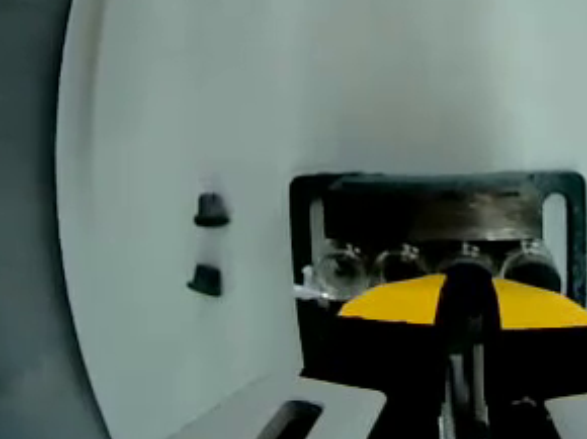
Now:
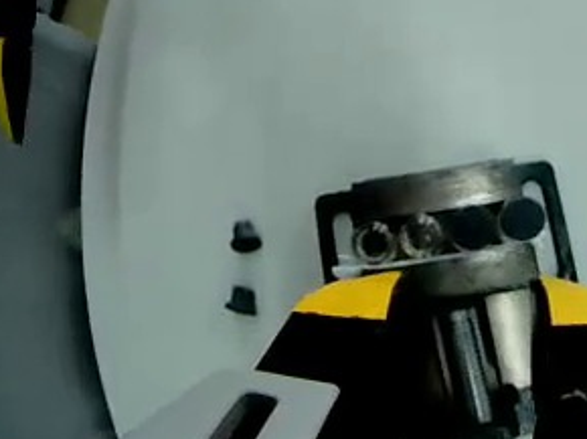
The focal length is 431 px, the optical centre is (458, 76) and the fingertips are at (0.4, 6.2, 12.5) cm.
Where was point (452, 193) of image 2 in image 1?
[451, 221]
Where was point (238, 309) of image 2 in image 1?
[200, 289]
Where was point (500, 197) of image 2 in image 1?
[514, 236]
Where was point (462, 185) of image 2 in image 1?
[470, 213]
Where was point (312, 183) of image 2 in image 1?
[292, 161]
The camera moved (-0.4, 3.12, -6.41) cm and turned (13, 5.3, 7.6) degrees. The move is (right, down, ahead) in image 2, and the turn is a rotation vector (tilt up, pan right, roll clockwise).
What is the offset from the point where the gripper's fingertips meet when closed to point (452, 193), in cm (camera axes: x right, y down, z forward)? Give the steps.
Same point in image 1: (451, 221)
Lens distortion: small
Without the rotation = (451, 221) rotated by (-13, -5.3, -7.6) degrees = (436, 344)
Parallax in y = 344 - 193 = 151 px
Pixels from centre = 344 - 76 = 268 px
Depth = (focal length * move down - pixels from centre * move ahead) / parallax = (431 * 3.12 - 268 * (-6.41)) / 151 = (1344.72 - (-1717.88)) / 151 = 3062.6 / 151 = 20.3 cm
Right of the camera: about -0.3 cm
Down from the camera: about 5.7 cm
From the fingertips = (right, down, depth) - fingertips = (-0.3, 5.7, 20.3) - (0.4, 6.2, 12.5) = (-0.7, -0.5, 7.8) cm
Would closing now pinch that exact spot? no
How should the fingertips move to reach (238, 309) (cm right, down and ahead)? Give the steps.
Same point in image 1: (200, 289)
Lens distortion: too large to triangulate
Depth by eye: about 19.3 cm
Right of the camera: about -12.3 cm
Down from the camera: about 13.1 cm
From the fingertips = (right, down, depth) - fingertips = (-12.3, 13.1, 19.3) - (0.4, 6.2, 12.5) = (-12.7, 6.9, 6.8) cm
Would closing now pinch that exact spot? no
